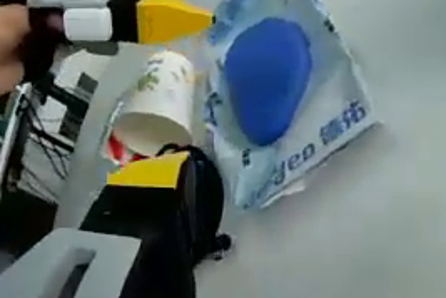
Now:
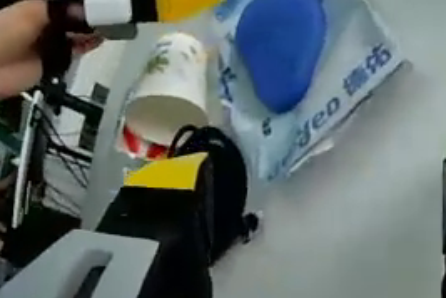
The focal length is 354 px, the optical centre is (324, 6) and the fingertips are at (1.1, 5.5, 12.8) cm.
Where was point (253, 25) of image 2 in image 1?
[241, 58]
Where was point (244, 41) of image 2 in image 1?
[232, 70]
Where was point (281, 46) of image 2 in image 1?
[266, 82]
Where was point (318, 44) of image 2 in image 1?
[301, 87]
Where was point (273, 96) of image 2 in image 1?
[254, 129]
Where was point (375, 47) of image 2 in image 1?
[352, 103]
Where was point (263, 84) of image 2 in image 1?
[245, 117]
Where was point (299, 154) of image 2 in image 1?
[273, 191]
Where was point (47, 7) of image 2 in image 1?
[28, 15]
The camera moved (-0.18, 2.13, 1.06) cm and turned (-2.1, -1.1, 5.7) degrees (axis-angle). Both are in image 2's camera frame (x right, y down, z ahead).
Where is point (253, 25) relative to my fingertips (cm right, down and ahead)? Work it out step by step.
In image 1: (241, 58)
Lens distortion: small
With the camera's turn undone = (241, 58) rotated by (2.1, 1.1, -5.7) degrees = (253, 52)
Disparity in y = 52 − 25 = 27 px
Pixels from centre = 52 − 6 = 46 px
Depth = (focal length × move down − pixels from centre × move ahead) / disparity = (354 × 2.13 − 46 × 1.06) / 27 = (754.02 − 48.76) / 27 = 705.26 / 27 = 26.1 cm
Right of the camera = (x − centre x) × depth / focal length = (253 − 324) × 26.1 / 354 = -5.2 cm
Down from the camera = (y − centre y) × depth / focal length = (25 − 6) × 26.1 / 354 = 1.4 cm
From the fingertips = (right, down, depth) − fingertips = (-5.2, 1.4, 26.1) − (1.1, 5.5, 12.8) = (-6.3, -4.1, 13.3) cm
Between the fingers? no
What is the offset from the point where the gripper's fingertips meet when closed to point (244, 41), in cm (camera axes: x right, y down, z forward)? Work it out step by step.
In image 1: (232, 70)
Lens distortion: too large to triangulate
Depth by eye ≈ 25.8 cm
Right of the camera = (x − centre x) × depth / focal length = (244 − 324) × 25.8 / 354 = -5.8 cm
Down from the camera = (y − centre y) × depth / focal length = (41 − 6) × 25.8 / 354 = 2.6 cm
From the fingertips = (right, down, depth) − fingertips = (-5.8, 2.6, 25.8) − (1.1, 5.5, 12.8) = (-6.9, -2.9, 13.0) cm
Between the fingers? no
